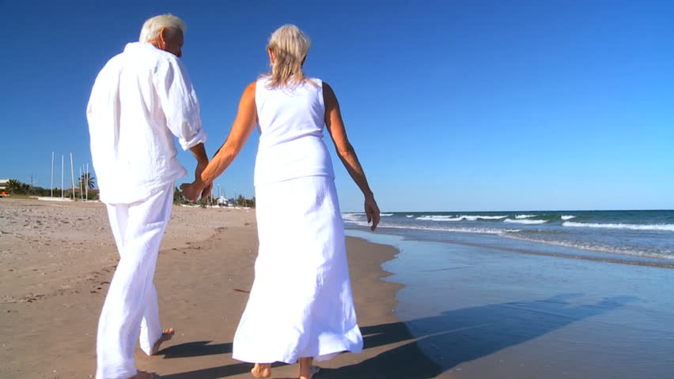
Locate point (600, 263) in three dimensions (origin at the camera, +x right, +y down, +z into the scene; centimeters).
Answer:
(476, 134, 792)

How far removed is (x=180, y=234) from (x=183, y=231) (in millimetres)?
1374

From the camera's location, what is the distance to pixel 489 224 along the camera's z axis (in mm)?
29375

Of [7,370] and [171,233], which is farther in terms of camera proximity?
[171,233]

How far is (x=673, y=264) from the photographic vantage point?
25.8 ft

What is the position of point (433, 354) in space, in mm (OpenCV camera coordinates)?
(639, 1102, 2912)

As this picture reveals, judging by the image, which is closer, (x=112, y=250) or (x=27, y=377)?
(x=27, y=377)

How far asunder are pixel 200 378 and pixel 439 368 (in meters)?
1.41

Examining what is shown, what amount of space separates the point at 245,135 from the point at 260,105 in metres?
0.19

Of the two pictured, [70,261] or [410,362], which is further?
[70,261]

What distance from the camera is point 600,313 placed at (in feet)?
13.3

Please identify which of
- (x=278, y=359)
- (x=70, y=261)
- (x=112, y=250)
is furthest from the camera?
(x=112, y=250)

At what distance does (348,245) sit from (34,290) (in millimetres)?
8196

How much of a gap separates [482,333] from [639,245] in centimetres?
1068

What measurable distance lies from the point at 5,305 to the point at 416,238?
1223cm

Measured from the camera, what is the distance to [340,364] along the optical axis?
2.70 meters

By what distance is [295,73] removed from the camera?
7.86ft

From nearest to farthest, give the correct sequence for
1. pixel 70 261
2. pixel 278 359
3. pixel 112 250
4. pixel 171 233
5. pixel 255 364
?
pixel 278 359 < pixel 255 364 < pixel 70 261 < pixel 112 250 < pixel 171 233

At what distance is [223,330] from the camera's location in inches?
133

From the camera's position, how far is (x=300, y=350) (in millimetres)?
2221

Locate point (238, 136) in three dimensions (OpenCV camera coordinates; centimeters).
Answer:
(-55, -30, 243)

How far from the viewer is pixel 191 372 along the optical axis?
8.34ft

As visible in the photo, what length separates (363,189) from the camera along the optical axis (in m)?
2.69
